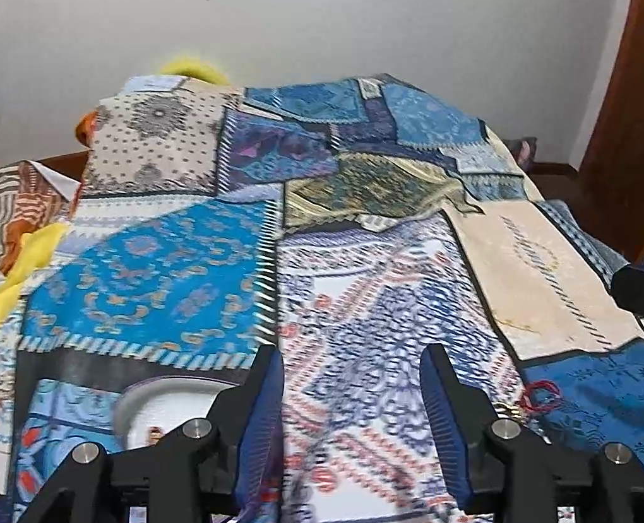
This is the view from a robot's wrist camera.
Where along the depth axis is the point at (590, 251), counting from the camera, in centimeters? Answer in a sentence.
From the lens, the point at (590, 251) is about 36.1 cm away.
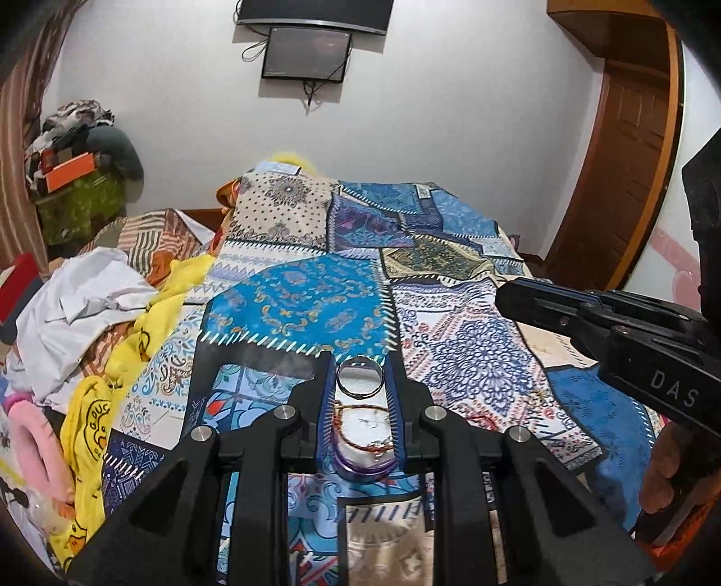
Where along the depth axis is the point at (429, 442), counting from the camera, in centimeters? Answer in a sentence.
From the lens, the point at (429, 442) is about 7.0 cm away.
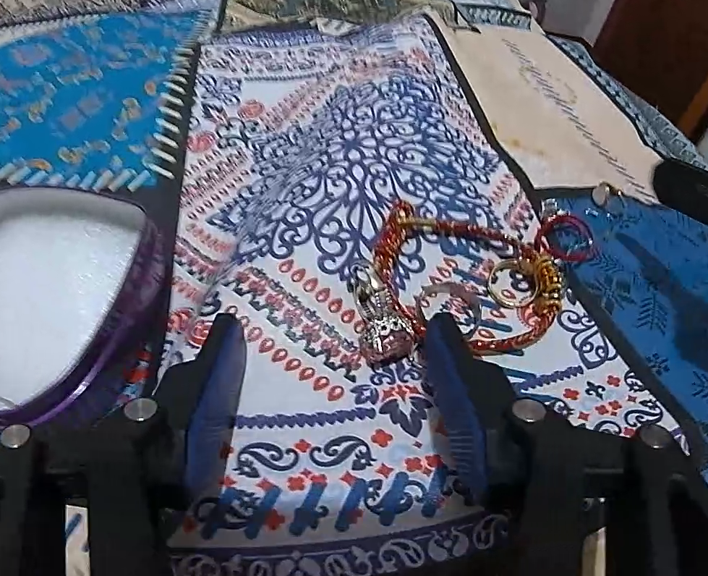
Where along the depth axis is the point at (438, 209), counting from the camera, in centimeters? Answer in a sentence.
From the lens, the point at (438, 209) is about 16.4 cm away.
